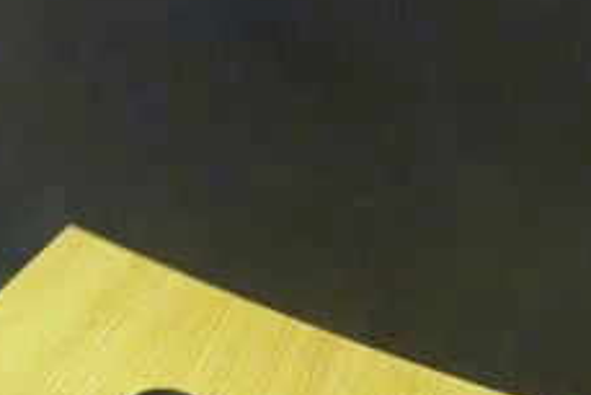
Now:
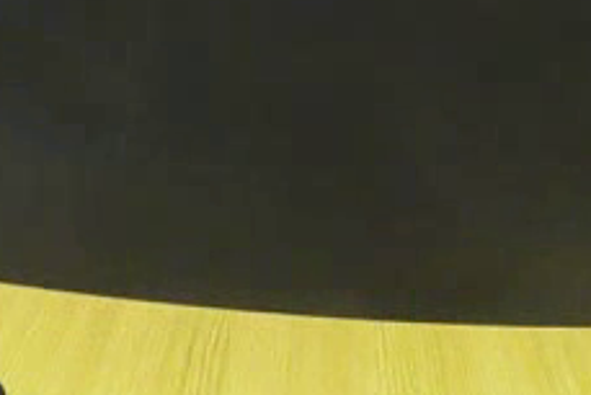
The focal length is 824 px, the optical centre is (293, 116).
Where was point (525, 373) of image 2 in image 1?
out of view
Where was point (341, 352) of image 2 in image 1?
out of view
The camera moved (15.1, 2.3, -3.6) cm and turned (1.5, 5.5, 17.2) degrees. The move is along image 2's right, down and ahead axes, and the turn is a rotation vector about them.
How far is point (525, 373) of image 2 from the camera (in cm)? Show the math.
Match in image 1: out of view, so can't triangulate
Depth by eye ≈ 50.7 cm
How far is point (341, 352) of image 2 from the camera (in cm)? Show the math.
Match in image 1: out of view, so can't triangulate
Depth by eye ≈ 54.9 cm
